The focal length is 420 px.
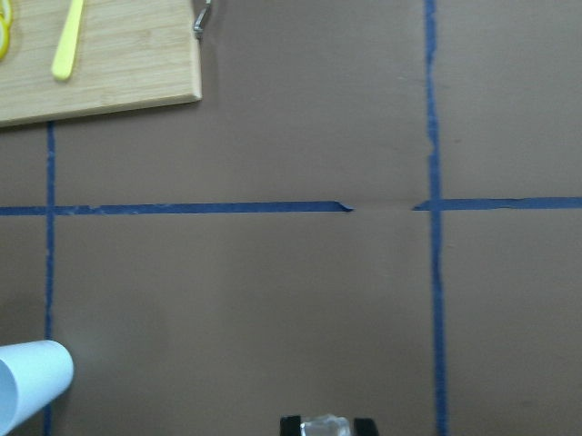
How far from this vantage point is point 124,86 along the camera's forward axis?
425 mm

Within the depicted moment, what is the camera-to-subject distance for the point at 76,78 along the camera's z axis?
43.6 cm

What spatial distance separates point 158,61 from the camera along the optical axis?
42.0 cm

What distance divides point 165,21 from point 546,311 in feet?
1.461

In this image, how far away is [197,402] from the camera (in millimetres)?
411

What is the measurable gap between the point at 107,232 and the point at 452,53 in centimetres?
38.0

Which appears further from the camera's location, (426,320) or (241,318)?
(241,318)

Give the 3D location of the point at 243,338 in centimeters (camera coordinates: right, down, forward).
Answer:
(-4.7, 11.8, 40.6)

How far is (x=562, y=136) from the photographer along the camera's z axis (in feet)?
1.187

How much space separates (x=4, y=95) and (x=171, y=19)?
0.671 ft

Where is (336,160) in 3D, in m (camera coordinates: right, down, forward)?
(0.041, -0.053, 0.397)

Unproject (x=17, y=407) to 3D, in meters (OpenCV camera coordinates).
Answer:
(-0.232, 0.162, 0.354)

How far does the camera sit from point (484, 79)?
37.6cm

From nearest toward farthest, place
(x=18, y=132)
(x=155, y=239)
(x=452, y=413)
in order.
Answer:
(x=452, y=413), (x=155, y=239), (x=18, y=132)

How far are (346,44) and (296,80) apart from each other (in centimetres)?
5.8

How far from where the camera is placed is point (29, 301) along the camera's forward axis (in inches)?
17.78

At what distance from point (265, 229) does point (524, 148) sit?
0.795 ft

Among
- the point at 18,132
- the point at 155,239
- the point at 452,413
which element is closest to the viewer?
the point at 452,413

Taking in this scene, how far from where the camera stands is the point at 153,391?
420 millimetres

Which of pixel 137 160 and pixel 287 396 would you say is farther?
pixel 137 160

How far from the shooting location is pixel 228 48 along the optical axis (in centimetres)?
42.2

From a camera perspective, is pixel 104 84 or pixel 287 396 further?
pixel 104 84

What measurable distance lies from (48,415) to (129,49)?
1.283ft
